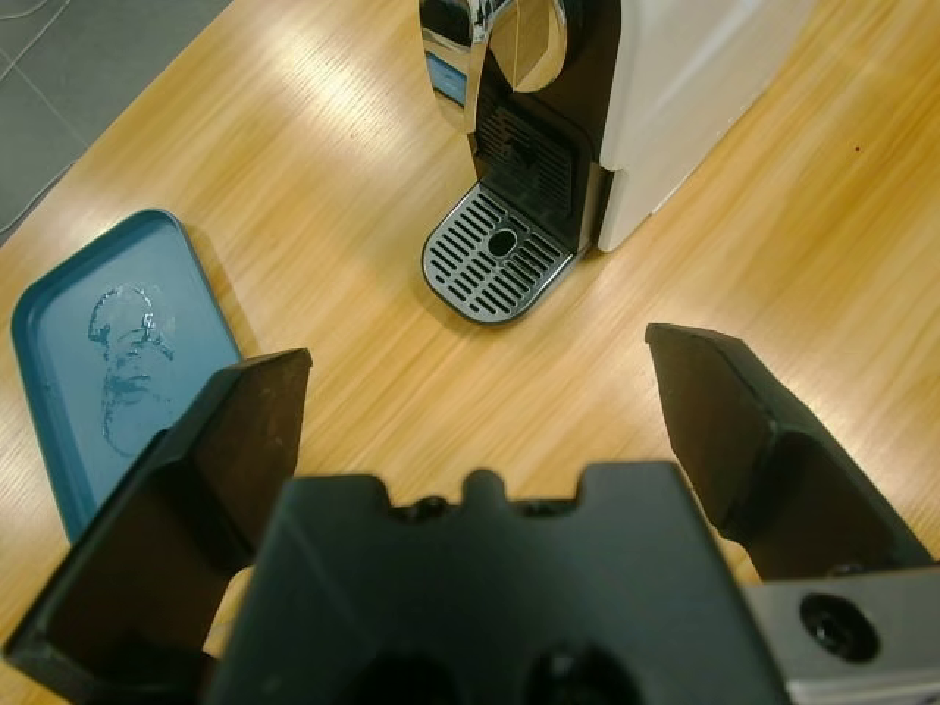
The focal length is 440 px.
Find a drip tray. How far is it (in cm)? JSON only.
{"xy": [491, 260], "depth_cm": 27.9}
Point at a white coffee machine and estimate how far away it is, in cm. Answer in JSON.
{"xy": [589, 103], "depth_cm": 16.0}
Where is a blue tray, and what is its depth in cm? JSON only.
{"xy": [122, 334], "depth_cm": 33.8}
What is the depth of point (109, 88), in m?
1.409
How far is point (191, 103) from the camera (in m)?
0.372
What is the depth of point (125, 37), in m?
1.443
